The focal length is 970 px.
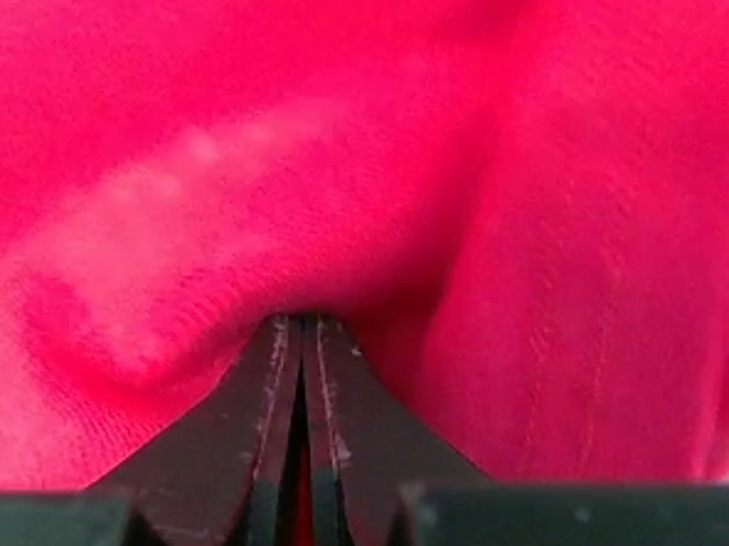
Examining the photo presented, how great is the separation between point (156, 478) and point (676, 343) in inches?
3.29

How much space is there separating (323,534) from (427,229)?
0.101 meters

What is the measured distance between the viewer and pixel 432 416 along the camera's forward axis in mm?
141

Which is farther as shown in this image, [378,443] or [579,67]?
[579,67]

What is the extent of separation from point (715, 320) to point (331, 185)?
0.188ft

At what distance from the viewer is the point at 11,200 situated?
0.141 meters

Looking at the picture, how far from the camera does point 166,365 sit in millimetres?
138

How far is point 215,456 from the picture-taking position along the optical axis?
0.291 feet

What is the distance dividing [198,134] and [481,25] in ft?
0.144

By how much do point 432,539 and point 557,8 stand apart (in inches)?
4.58

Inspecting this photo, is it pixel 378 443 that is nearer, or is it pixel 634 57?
pixel 378 443

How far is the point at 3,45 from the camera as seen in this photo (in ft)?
0.442

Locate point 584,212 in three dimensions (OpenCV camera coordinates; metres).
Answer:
(0.030, -0.008, 0.136)

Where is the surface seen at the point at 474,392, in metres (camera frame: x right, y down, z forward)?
(0.015, 0.017, 0.140)

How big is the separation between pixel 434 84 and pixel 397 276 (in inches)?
1.10

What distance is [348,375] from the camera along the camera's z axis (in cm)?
11.4

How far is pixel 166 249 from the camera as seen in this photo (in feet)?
0.450

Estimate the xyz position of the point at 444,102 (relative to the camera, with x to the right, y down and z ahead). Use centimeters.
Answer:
(1.1, -2.4, 13.8)

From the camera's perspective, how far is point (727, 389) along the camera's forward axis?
14.5cm

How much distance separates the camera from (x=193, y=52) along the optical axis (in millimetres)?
136
